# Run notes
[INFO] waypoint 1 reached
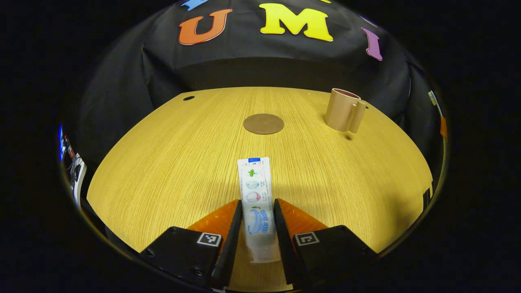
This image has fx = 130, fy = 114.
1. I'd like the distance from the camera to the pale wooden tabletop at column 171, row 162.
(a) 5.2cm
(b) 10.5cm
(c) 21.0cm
(c)
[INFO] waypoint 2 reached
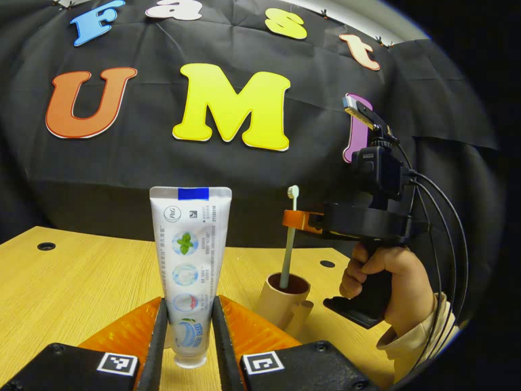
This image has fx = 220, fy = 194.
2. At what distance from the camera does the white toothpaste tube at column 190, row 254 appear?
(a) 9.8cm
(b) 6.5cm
(a)
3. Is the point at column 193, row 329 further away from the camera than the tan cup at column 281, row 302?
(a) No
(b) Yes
(a)
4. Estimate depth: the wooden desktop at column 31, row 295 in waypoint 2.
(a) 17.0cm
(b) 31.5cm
(a)
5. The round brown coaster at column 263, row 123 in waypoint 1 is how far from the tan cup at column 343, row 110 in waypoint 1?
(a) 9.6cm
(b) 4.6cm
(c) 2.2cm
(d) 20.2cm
(d)
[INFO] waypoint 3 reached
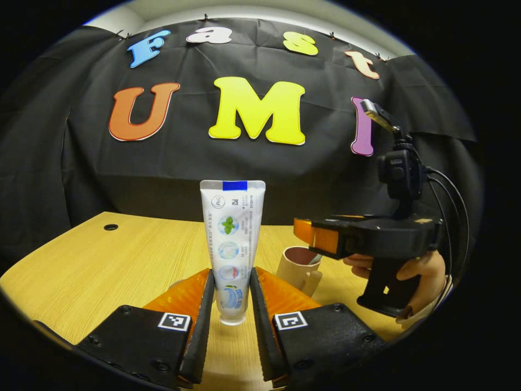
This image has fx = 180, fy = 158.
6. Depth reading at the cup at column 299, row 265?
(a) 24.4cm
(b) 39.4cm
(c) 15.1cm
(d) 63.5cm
(a)
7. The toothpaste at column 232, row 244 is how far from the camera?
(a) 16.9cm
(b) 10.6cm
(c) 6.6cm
(b)
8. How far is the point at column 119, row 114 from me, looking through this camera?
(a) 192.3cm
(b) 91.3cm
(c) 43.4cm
(c)
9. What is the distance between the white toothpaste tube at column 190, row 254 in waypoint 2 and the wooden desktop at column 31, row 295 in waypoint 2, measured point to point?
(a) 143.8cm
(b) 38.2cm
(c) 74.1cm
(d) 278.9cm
(b)
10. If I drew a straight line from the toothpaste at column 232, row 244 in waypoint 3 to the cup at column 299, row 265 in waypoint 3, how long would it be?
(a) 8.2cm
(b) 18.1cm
(b)
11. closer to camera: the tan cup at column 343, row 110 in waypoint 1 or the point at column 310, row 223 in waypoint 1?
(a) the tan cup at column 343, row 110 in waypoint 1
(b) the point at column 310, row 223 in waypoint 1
(b)
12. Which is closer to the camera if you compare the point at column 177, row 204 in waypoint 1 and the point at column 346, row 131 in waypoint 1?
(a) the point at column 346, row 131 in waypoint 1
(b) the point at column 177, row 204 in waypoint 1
(b)
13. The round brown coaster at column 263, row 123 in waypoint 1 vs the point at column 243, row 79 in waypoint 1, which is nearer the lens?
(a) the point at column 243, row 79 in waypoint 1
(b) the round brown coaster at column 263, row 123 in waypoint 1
(b)
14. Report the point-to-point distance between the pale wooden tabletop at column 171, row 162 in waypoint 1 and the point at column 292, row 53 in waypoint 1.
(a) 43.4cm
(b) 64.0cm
(b)
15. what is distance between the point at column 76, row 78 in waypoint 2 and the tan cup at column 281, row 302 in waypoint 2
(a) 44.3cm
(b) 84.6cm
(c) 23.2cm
(b)
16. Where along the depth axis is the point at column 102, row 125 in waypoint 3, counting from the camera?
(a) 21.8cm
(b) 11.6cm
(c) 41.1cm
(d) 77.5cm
(c)
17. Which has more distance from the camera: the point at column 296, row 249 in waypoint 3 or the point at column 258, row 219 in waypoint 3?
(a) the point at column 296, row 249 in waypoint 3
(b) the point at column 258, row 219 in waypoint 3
(a)
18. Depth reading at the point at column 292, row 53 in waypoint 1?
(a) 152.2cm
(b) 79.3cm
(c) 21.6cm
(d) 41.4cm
(d)
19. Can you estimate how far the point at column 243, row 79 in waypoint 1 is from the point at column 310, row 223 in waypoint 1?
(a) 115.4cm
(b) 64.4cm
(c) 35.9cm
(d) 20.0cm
(b)
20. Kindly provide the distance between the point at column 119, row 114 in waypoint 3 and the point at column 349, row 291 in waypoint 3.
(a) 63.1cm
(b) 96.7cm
(b)
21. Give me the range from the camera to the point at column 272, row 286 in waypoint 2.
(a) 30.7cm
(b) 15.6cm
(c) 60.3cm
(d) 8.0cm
(a)
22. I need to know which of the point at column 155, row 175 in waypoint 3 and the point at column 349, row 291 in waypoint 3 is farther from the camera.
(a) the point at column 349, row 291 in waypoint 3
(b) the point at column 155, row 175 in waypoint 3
(b)
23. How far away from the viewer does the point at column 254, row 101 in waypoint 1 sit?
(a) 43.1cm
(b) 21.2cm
(a)
